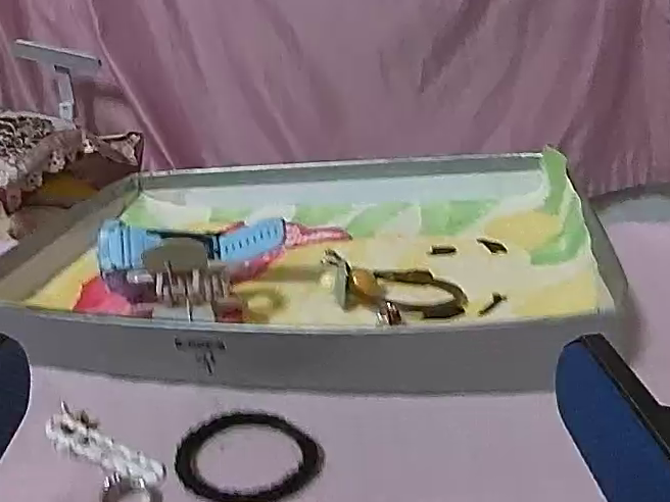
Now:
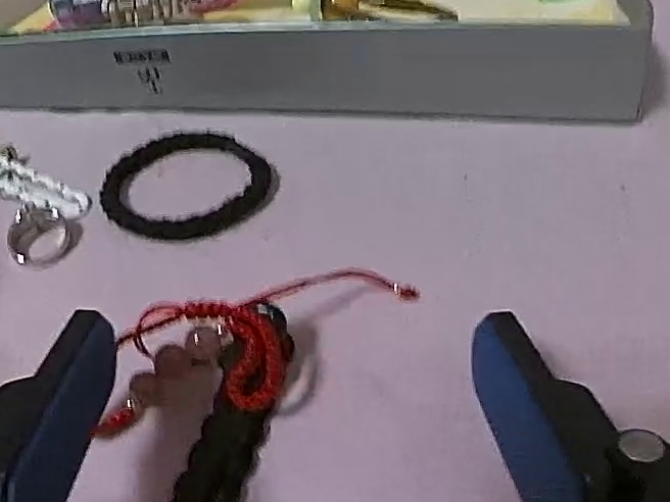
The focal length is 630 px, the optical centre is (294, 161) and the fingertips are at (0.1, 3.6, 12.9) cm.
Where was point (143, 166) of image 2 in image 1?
[206, 439]
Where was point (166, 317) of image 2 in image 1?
out of view
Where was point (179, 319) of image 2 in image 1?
out of view
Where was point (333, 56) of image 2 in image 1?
[362, 352]
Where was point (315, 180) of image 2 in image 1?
[354, 456]
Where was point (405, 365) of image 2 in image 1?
out of view
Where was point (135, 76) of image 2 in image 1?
[193, 359]
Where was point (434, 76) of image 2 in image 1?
[447, 364]
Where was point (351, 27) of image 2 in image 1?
[377, 326]
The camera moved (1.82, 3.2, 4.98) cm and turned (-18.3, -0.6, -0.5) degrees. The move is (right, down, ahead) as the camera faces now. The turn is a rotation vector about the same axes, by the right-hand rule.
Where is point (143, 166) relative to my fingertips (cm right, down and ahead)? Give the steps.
In image 1: (206, 439)
Lens distortion: large, but it mostly cancels out here
Corrected for the turn = (206, 439) rotated by (18.3, 0.6, 0.5) degrees = (218, 221)
Parallax in x = 218 − 143 = 75 px
Pixels from centre = 218 − 294 = -76 px
Depth = (focal length × move right − pixels from centre × move ahead) / parallax = (630 × 1.82 − (-76) × 4.98) / 75 = (1146.6 − (-378.48)) / 75 = 1525.08 / 75 = 20.3 cm
Right of the camera = (x − centre x) × depth / focal length = (143 − 294) × 20.3 / 630 = -4.9 cm
Down from the camera = (y − centre y) × depth / focal length = (166 − 161) × 20.3 / 630 = 0.2 cm
From the fingertips = (right, down, depth) − fingertips = (-4.9, 0.2, 20.3) − (0.1, 3.6, 12.9) = (-5.0, -3.4, 7.4) cm
Between the fingers? no
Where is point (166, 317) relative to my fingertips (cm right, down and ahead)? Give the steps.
In image 1: out of view, so can't triangulate
Depth ≈ 14.3 cm
Right of the camera ≈ -3.0 cm
Down from the camera ≈ 3.7 cm
From the fingertips = (right, down, depth) − fingertips = (-3.0, 3.7, 14.3) − (0.1, 3.6, 12.9) = (-3.1, 0.1, 1.4) cm
Between the fingers? maybe
